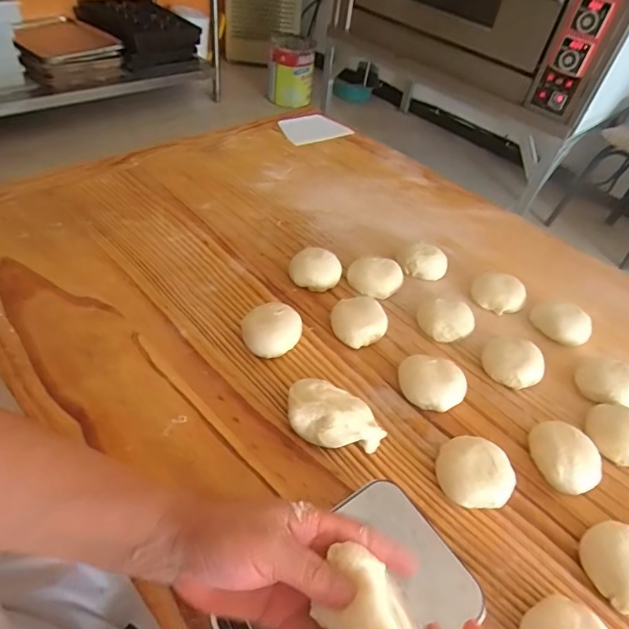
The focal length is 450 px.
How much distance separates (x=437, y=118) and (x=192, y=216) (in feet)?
7.192

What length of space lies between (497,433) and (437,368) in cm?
8.9

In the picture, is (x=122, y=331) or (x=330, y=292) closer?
(x=122, y=331)

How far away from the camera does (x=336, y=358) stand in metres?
0.519

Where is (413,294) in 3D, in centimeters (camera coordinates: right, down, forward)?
(13.3, -2.8, 60.4)

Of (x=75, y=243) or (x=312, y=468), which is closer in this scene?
(x=312, y=468)

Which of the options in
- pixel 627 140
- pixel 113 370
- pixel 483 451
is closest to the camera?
pixel 483 451

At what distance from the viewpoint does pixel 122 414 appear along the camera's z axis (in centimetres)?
44.2

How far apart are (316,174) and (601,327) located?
50.7cm

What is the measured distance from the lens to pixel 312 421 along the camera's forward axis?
432mm

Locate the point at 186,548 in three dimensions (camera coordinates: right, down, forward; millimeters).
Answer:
(-71, 130, 249)

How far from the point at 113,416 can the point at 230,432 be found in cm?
11.6

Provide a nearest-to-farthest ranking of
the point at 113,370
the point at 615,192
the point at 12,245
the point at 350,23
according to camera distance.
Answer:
1. the point at 113,370
2. the point at 12,245
3. the point at 615,192
4. the point at 350,23

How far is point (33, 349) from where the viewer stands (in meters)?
0.494

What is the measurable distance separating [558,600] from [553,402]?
20.9 cm

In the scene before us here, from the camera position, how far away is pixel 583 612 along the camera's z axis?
1.123ft

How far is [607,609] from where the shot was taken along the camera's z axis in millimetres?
365

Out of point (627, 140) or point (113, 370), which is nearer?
point (113, 370)

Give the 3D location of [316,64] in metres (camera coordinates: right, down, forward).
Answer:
(0.014, -1.411, 2.534)

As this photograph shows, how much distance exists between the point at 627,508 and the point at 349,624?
0.343 metres

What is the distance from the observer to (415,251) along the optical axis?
62.4 centimetres

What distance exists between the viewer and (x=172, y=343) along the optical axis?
1.656 feet

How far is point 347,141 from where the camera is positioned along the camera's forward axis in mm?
904
